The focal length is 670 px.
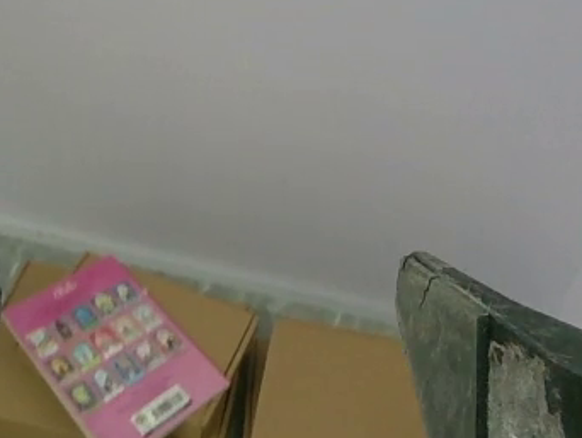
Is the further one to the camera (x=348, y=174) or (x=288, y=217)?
(x=288, y=217)

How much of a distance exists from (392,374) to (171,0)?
0.40 meters

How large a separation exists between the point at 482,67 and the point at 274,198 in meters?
0.26

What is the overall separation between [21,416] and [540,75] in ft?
1.80

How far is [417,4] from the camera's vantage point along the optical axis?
1.773 ft

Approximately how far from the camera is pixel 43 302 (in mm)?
651

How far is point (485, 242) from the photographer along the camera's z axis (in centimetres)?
70.8

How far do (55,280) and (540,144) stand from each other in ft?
1.67

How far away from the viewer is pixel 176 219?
77.9cm

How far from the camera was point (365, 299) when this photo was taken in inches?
31.88

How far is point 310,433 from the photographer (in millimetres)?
586

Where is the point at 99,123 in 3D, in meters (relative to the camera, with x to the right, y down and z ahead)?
(-0.205, -0.102, 0.696)

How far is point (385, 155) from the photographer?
65.4 centimetres

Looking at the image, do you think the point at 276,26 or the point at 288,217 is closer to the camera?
the point at 276,26

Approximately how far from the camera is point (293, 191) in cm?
71.3

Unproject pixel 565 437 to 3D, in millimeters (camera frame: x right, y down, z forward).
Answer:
(31, 25, 81)

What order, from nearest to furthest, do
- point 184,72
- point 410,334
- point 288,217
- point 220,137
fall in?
point 410,334, point 184,72, point 220,137, point 288,217

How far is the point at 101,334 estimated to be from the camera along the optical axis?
636mm

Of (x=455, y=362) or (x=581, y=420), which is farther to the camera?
(x=455, y=362)

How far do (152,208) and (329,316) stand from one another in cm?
24.4

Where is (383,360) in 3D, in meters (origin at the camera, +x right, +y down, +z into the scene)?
(0.087, 0.134, 0.659)

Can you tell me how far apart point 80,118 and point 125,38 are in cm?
12.4

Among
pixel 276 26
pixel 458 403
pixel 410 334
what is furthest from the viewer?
pixel 276 26
